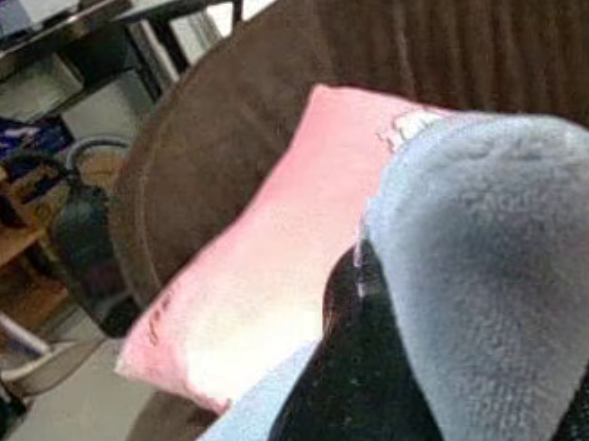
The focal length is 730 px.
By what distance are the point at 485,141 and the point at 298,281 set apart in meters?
0.56

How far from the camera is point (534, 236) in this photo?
0.06 metres

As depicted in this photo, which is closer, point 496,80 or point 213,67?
point 496,80

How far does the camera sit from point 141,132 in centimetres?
91.0

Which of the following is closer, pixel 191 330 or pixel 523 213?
pixel 523 213

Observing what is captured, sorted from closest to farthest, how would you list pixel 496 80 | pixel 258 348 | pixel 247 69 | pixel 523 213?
pixel 523 213 < pixel 258 348 < pixel 496 80 < pixel 247 69

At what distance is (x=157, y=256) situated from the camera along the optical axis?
0.86 metres

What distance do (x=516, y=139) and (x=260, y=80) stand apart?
0.83m

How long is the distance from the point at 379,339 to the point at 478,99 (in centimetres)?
72.1

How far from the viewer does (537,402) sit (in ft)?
0.19

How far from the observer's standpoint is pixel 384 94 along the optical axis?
2.690ft

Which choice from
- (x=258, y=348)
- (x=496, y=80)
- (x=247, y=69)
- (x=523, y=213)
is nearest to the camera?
(x=523, y=213)

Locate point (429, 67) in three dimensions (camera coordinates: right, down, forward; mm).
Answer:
(148, -167, 786)

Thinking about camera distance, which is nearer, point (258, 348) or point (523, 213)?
point (523, 213)

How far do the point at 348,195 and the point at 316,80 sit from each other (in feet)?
0.81

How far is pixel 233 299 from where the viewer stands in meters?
0.64

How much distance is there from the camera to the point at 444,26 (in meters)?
0.77

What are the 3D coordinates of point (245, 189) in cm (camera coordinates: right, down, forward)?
(-5.5, -3.6, 86.5)

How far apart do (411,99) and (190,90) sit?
0.27 meters

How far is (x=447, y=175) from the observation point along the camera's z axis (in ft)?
0.20

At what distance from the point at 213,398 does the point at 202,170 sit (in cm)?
32.7

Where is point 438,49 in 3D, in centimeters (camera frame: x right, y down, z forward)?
(15.6, -18.5, 77.6)

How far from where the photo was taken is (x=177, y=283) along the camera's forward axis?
27.43 inches
